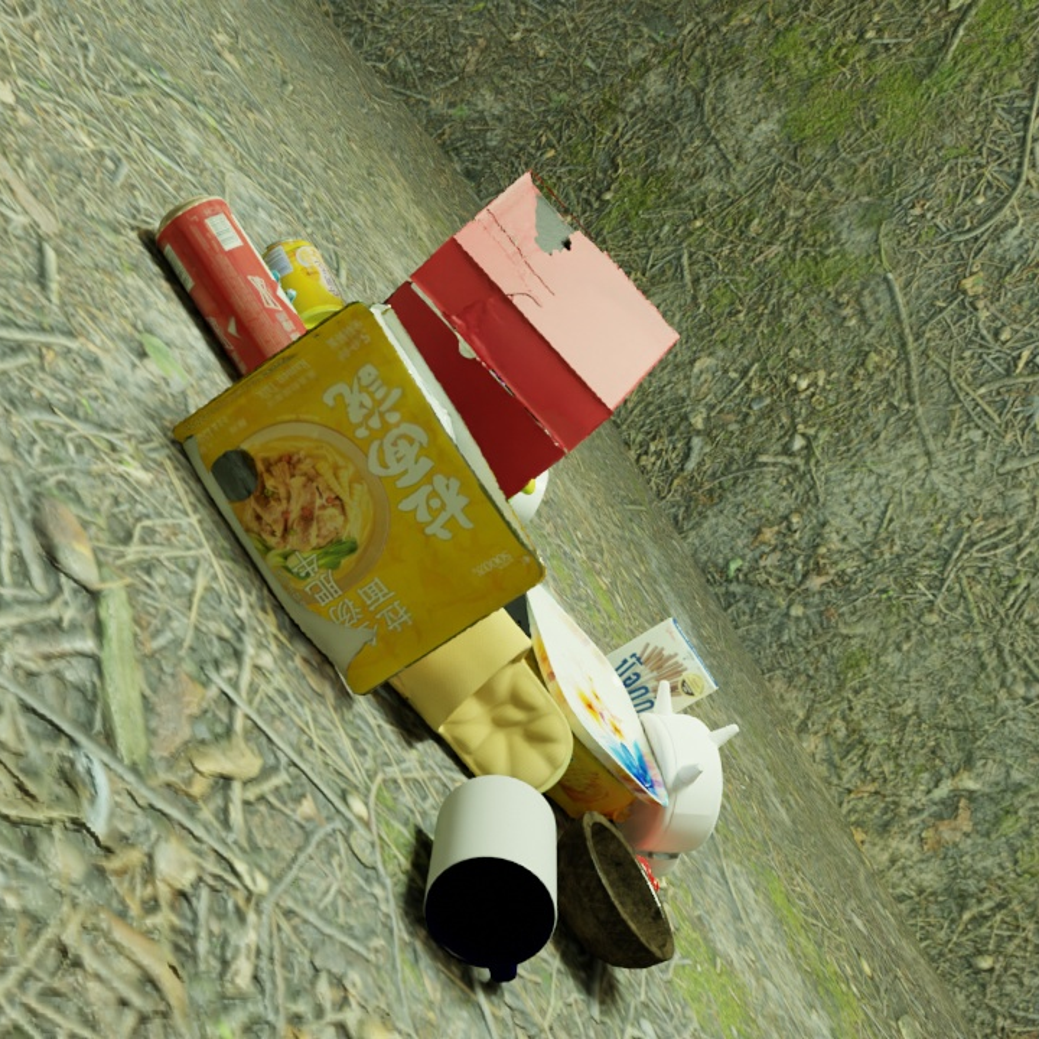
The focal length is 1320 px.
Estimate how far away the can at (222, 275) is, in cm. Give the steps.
Endpoints: (179, 206), (276, 353)
Actual span: about 14.5 cm
Span in pixels = sqrt((276 - 179)^2 + (353 - 206)^2) = 176 px
Depth = focal length * actual span / span in pixels = 1320 * 14.5 / 176 = 108.8 cm
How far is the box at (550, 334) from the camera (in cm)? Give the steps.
Endpoints: (443, 243), (603, 423)
Actual span: about 21.7 cm
Span in pixels = sqrt((603 - 443)^2 + (423 - 243)^2) = 241 px
Depth = focal length * actual span / span in pixels = 1320 * 21.7 / 241 = 118.9 cm
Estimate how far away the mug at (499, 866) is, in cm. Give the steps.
Endpoints: (496, 774), (490, 980)
Actual span: about 13.0 cm
Span in pixels = sqrt((496 - 490)^2 + (980 - 774)^2) = 206 px
Depth = focal length * actual span / span in pixels = 1320 * 13.0 / 206 = 83.3 cm
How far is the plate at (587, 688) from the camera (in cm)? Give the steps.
Endpoints: (539, 585), (618, 818)
Actual span: about 21.1 cm
Span in pixels = sqrt((618 - 539)^2 + (818 - 585)^2) = 246 px
Depth = focal length * actual span / span in pixels = 1320 * 21.1 / 246 = 113.2 cm
